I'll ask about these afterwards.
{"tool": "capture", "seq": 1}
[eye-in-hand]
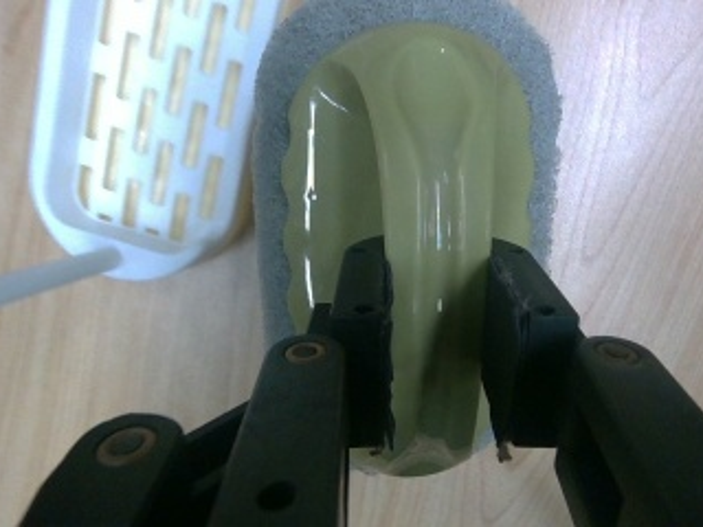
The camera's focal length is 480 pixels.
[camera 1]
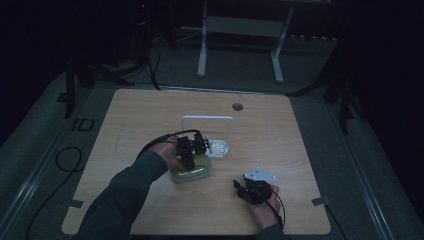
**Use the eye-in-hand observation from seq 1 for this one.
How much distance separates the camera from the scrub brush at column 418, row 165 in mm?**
90mm.

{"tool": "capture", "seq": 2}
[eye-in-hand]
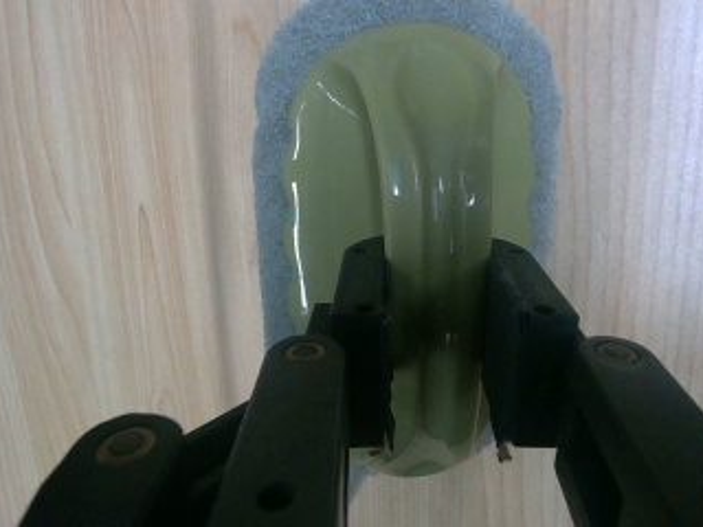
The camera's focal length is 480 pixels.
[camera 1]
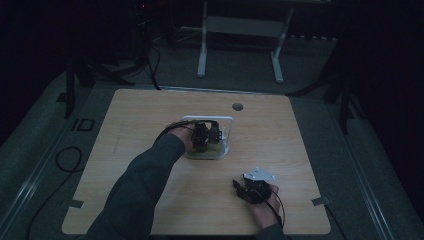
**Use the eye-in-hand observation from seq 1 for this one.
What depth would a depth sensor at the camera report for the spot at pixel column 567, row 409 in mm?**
73mm.

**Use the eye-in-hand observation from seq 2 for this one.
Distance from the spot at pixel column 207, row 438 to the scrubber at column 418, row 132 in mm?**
65mm.

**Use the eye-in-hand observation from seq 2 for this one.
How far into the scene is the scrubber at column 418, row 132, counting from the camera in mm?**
93mm.

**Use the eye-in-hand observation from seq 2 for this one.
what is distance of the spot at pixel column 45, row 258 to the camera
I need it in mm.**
251mm.

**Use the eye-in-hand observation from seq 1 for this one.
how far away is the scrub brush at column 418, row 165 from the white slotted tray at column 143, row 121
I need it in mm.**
118mm.

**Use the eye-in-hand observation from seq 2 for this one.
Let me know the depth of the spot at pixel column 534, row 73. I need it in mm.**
154mm.

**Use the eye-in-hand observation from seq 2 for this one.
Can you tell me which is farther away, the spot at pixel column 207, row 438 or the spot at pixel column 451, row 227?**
The spot at pixel column 451, row 227.

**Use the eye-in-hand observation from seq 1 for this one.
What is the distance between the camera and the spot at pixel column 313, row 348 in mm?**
76mm.

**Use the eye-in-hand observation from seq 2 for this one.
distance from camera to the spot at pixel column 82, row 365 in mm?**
258mm.

